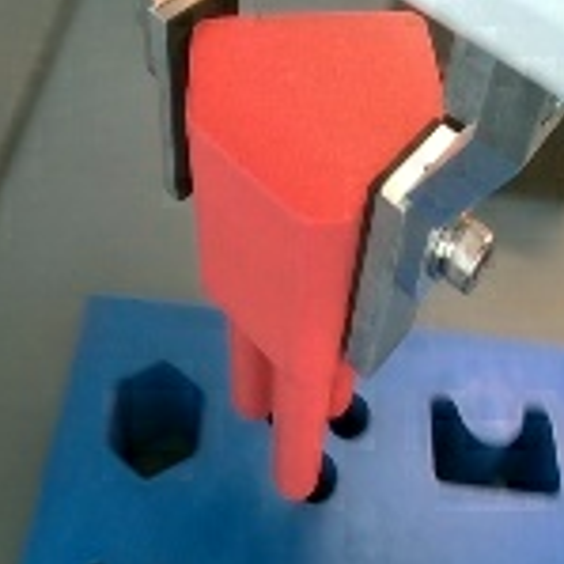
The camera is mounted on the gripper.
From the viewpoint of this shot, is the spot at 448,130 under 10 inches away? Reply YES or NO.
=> YES
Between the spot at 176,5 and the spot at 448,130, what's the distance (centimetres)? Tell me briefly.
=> The distance separating the spot at 176,5 and the spot at 448,130 is roughly 6.6 centimetres.
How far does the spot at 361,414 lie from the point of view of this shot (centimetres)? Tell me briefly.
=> Relative to the camera, the spot at 361,414 sits at a depth of 25.8 centimetres.
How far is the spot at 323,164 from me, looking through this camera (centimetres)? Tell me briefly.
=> The spot at 323,164 sits 12.2 centimetres from the camera.
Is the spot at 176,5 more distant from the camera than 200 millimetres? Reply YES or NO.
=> NO
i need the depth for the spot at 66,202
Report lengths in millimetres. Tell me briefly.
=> The range from the camera to the spot at 66,202 is 371 millimetres.
